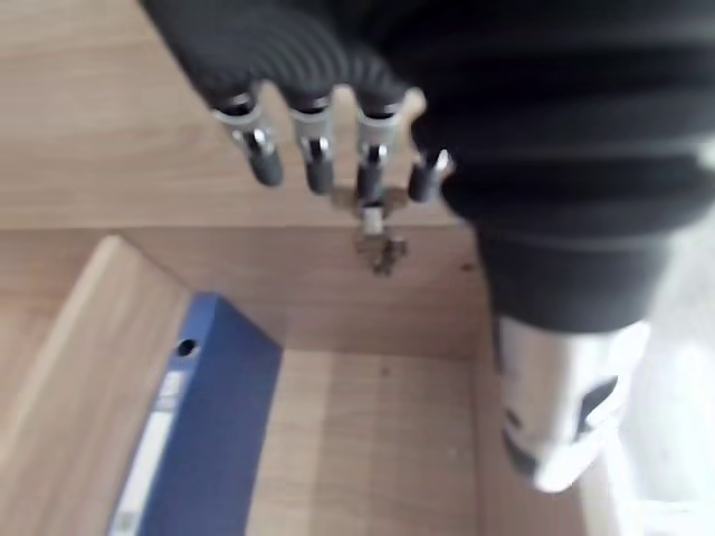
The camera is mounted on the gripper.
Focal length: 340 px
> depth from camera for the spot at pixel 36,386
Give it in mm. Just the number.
264
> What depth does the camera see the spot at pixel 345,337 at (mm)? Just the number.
441
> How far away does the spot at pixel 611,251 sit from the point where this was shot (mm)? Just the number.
43
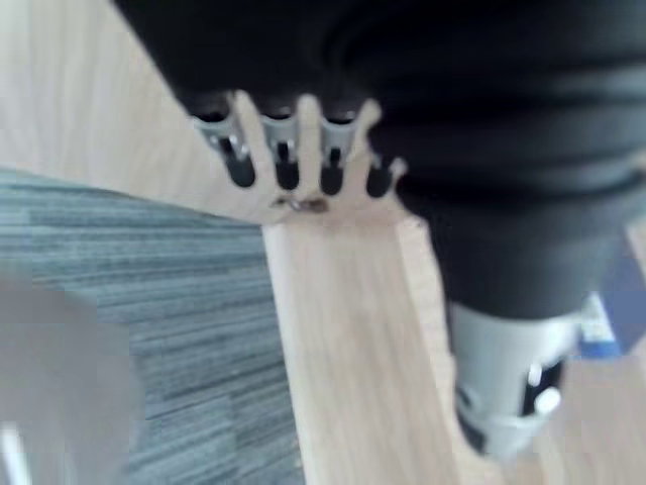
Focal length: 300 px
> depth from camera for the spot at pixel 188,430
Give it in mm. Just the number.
492
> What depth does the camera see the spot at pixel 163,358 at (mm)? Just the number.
498
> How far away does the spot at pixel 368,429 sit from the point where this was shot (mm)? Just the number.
613
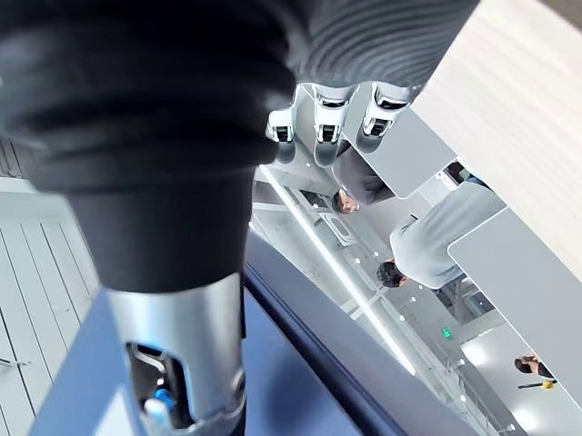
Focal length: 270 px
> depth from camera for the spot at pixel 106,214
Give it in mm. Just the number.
55
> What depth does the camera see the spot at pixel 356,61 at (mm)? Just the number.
77
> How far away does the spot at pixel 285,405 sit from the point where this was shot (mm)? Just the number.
113
